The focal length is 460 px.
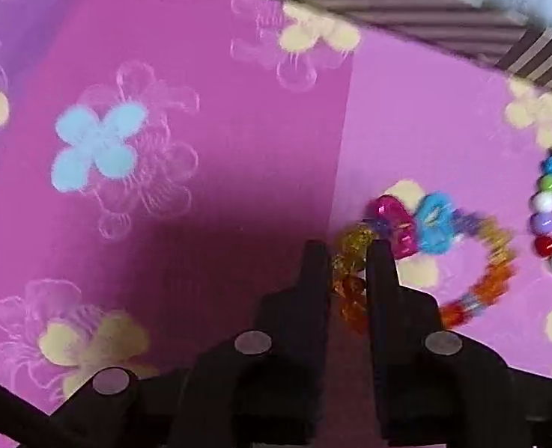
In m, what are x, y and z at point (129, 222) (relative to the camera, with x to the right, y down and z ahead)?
(-0.051, 0.001, 0.157)

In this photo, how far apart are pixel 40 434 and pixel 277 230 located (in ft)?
0.397

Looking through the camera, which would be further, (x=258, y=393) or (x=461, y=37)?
(x=461, y=37)

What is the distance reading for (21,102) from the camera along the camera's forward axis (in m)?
0.163

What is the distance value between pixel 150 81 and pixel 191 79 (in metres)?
0.017

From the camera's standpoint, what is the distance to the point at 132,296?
5.94 inches

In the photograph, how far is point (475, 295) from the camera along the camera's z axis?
160 mm

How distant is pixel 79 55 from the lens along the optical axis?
0.170m

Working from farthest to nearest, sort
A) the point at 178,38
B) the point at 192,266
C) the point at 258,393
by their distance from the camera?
the point at 178,38 → the point at 192,266 → the point at 258,393

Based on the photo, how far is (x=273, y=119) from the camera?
6.76 inches

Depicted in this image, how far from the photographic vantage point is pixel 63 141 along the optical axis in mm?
161

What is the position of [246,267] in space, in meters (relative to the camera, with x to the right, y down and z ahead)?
(-0.010, 0.015, 0.157)

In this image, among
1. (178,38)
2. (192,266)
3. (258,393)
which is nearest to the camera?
(258,393)

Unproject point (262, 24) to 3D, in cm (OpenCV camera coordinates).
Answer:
(-0.7, -8.4, 18.2)

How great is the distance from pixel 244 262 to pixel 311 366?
8.4cm

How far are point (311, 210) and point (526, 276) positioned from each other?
90 mm

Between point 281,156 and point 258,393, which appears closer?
point 258,393

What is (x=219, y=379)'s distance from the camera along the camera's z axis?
0.234 feet

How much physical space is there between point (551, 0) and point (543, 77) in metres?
0.039

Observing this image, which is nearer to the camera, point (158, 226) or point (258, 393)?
point (258, 393)

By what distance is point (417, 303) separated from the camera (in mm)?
91

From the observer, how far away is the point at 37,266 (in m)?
0.149

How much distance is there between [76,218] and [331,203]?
0.093 m
